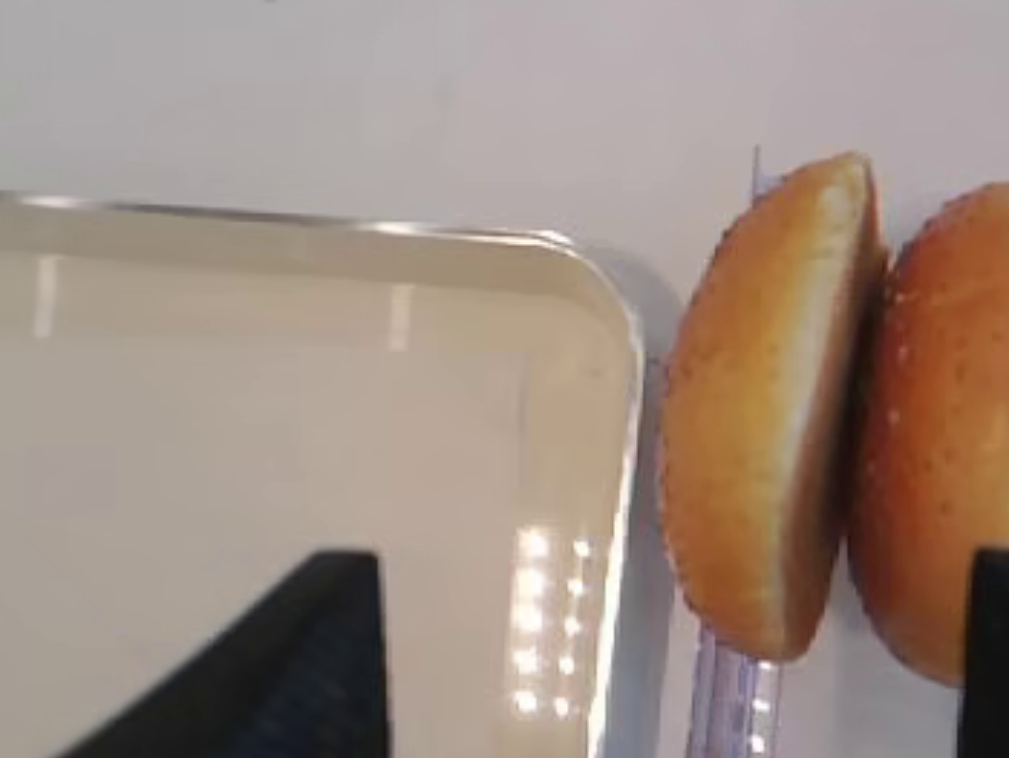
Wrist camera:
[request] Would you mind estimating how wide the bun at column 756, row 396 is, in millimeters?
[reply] I'd estimate 29 millimeters.
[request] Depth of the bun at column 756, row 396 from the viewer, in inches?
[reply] Depth: 8.6 inches.
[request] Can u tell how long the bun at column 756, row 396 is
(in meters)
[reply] 0.082 meters end to end.
